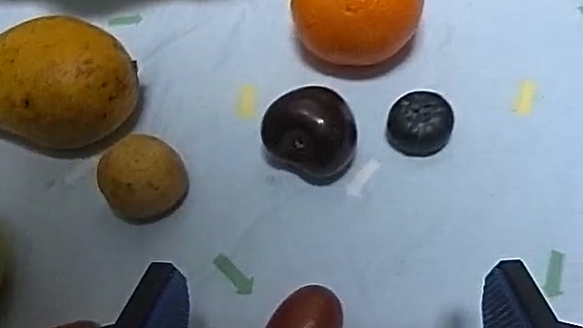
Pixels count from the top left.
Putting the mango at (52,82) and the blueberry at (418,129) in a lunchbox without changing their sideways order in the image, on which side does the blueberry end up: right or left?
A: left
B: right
B: right
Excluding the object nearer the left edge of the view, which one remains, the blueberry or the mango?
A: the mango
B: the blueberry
B: the blueberry
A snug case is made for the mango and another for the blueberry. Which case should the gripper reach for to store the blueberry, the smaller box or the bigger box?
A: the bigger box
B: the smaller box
B: the smaller box
